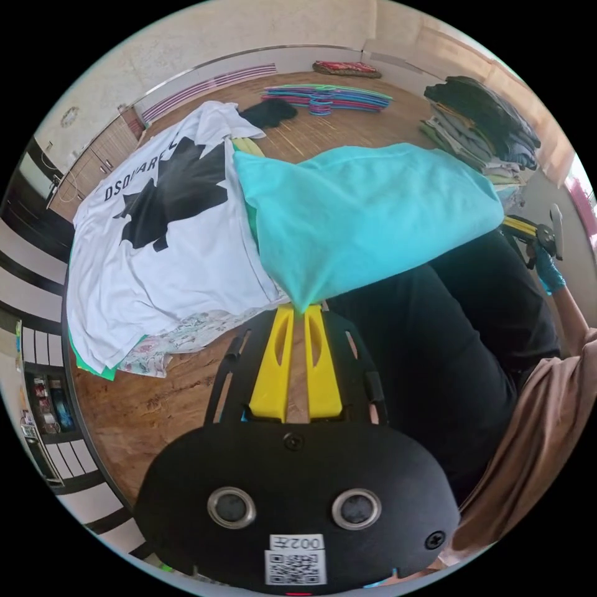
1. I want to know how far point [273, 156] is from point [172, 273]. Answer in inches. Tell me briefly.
12.8in
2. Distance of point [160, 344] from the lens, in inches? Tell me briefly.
Close to 14.4in.
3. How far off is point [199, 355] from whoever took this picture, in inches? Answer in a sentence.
It's about 31.8in away.
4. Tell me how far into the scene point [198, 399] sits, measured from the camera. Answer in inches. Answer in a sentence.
It's about 29.6in away.
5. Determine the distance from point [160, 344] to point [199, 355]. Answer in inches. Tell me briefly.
Straight line: 19.7in.
